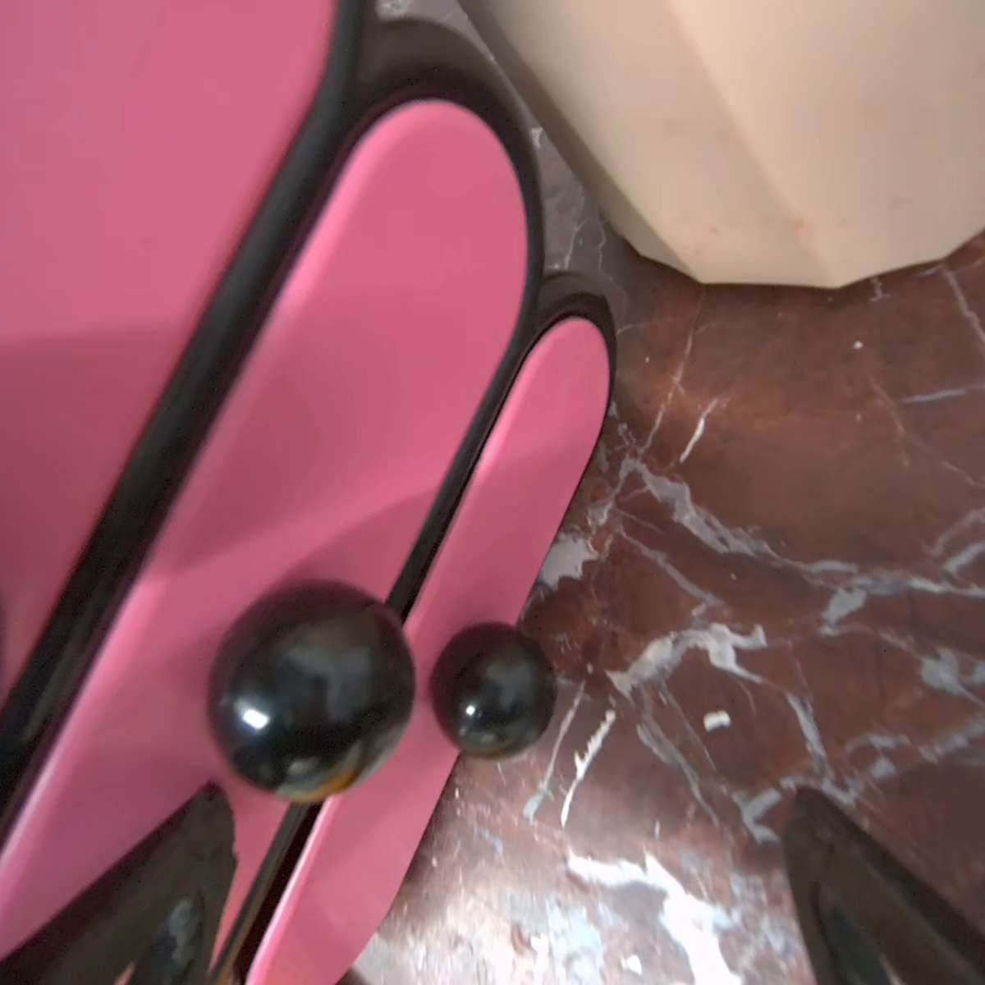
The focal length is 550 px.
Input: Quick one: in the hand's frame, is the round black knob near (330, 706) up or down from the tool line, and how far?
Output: up: 2.5 centimetres
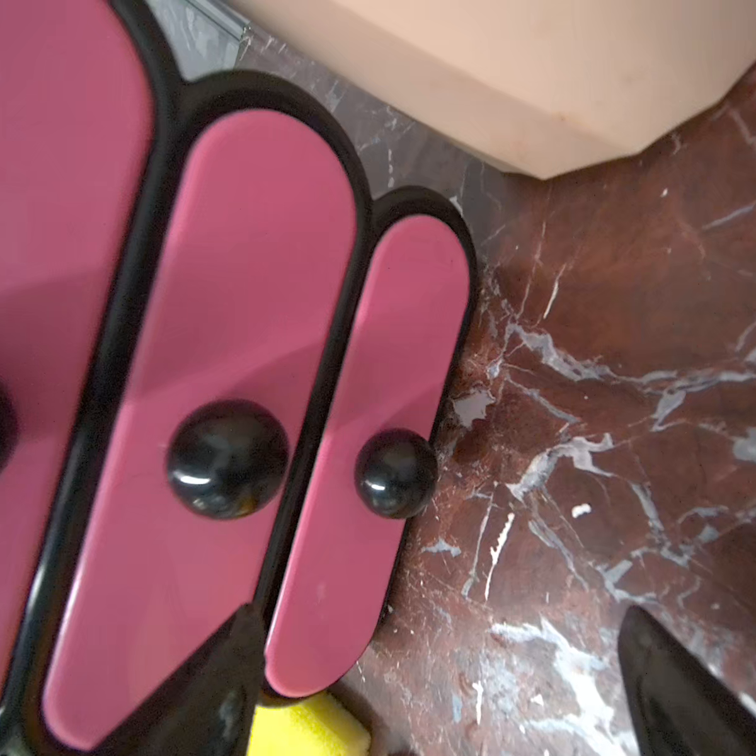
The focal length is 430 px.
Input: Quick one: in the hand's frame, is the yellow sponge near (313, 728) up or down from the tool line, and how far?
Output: down: 12.2 centimetres
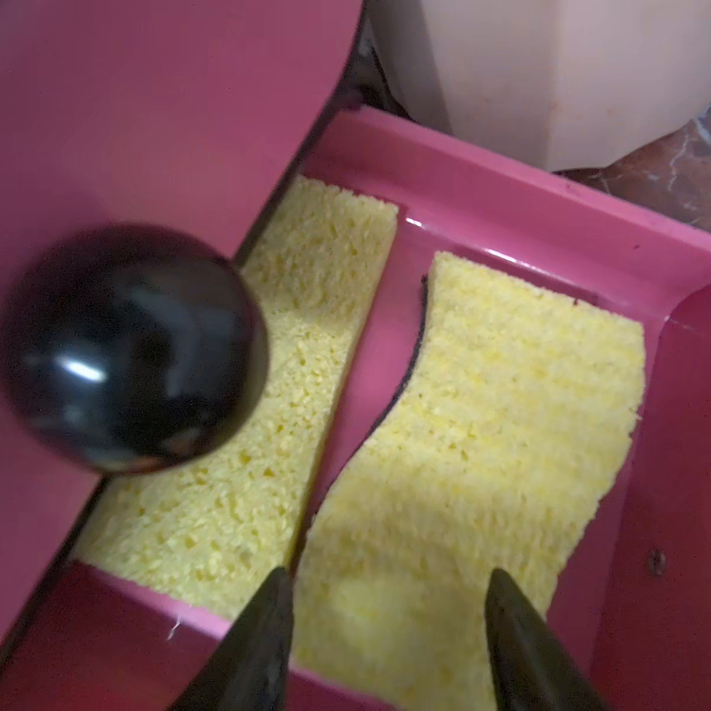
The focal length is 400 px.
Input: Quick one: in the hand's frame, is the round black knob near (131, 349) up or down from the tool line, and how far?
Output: up: 7.0 centimetres
